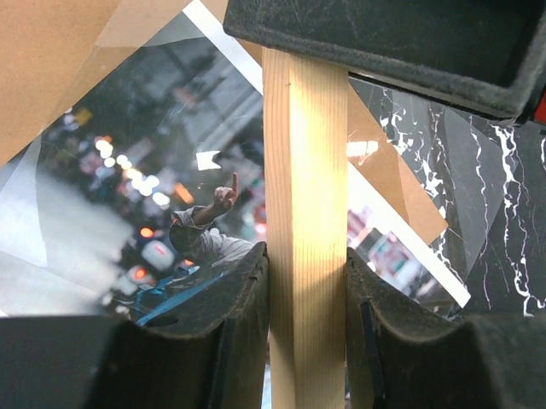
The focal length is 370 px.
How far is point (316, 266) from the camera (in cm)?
11.5
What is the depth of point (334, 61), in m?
0.09
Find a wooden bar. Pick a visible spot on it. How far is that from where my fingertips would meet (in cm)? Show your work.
Where the fingertips would meet: at (306, 252), depth ≈ 14.9 cm
Wooden bar: at (304, 83), depth ≈ 10.5 cm
Forward = object depth − fingertip depth = 10.5 − 14.9 = -4.4 cm
Right of the fingertips ≈ 0.0 cm
Down from the fingertips ≈ -5.3 cm
Distance = √(forward² + right² + down²) = √((-4.4)² + 0.0² + (-5.3)²) = 6.9 cm
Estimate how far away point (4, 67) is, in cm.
27.3
